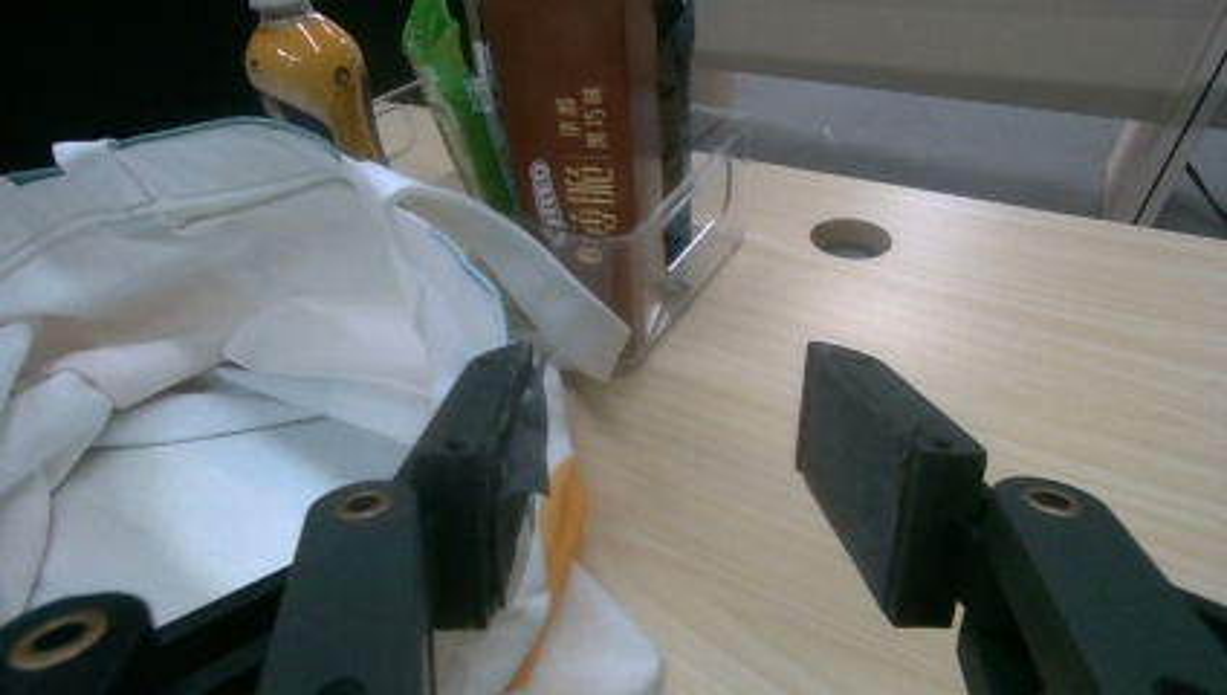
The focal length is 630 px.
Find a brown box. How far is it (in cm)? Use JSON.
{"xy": [574, 47], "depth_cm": 22.8}
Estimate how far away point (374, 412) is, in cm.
29.4
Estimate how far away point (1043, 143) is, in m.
1.846
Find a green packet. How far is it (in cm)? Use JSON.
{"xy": [432, 30], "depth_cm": 28.2}
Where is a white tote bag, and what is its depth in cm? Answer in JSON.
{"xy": [250, 319], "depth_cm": 33.0}
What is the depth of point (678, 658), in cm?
21.2
